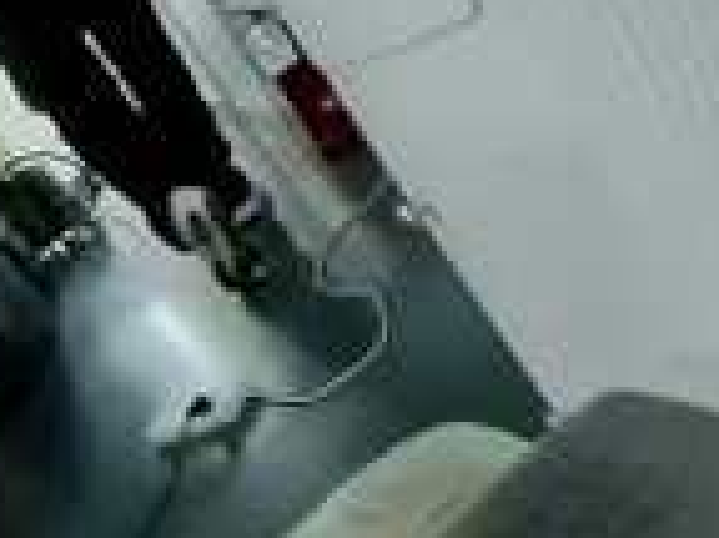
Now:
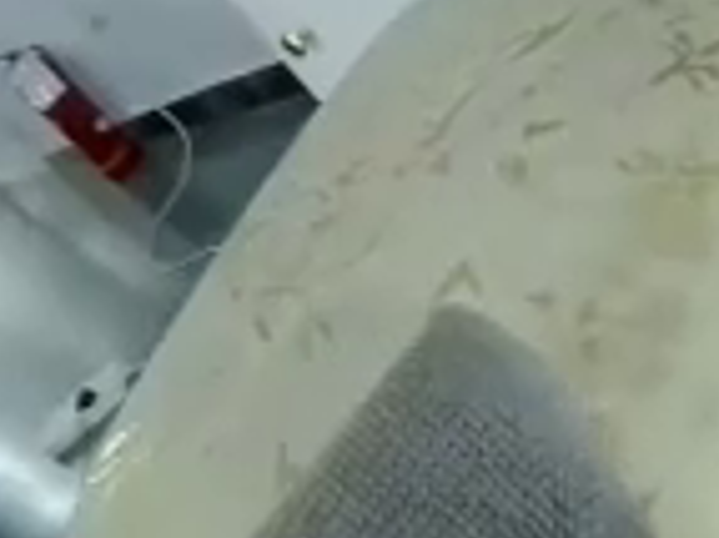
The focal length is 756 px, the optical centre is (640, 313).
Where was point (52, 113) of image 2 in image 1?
[282, 79]
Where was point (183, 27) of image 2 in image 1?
hidden
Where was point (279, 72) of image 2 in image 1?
hidden
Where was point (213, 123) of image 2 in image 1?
hidden
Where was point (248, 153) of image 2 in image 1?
hidden
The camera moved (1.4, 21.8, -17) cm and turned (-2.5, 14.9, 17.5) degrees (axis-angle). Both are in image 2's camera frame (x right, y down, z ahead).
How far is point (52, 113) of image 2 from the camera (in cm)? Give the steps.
In image 1: (282, 79)
Lens distortion: too large to triangulate
Depth: about 173.3 cm
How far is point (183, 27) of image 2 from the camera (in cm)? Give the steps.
In image 1: hidden, so can't triangulate
Depth: about 150.0 cm
